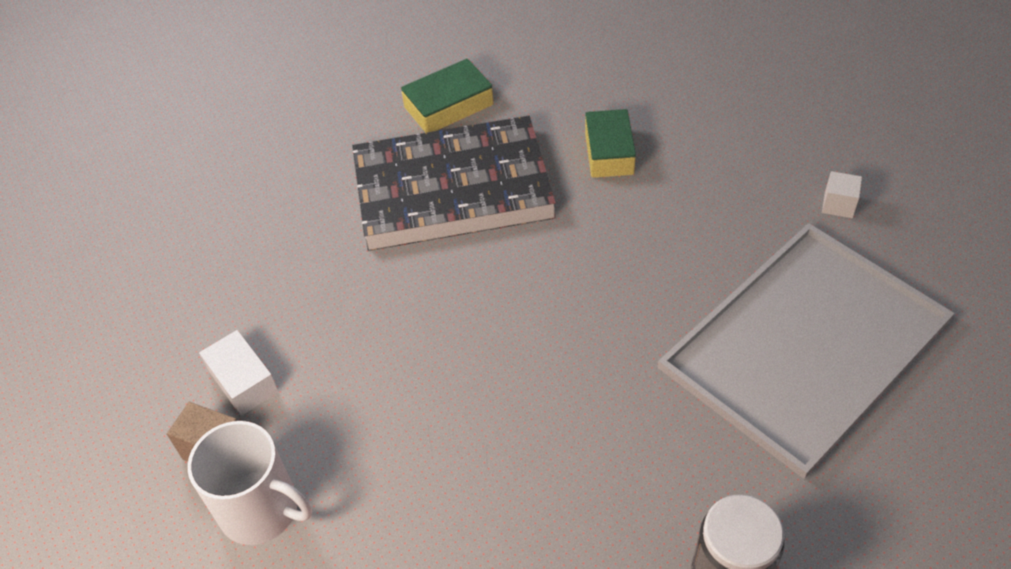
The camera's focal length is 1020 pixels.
Q: I'd like to know the distance between the point at (x=814, y=291) and the sponge seen at (x=610, y=143). In m, please. Round it. Leave out the unit.
A: 0.3
Q: Could you check if the sponge seen at (x=610, y=143) is closer to the camera than 0.96 m?
A: No.
Q: Distance from camera: which is greater, the point at (x=484, y=92) or the point at (x=814, y=291)?
A: point at (x=484, y=92)
Q: how far away is the point at (x=596, y=112) from the camera in this shot
In m, please. Round it. Leave out the unit.
A: 1.4
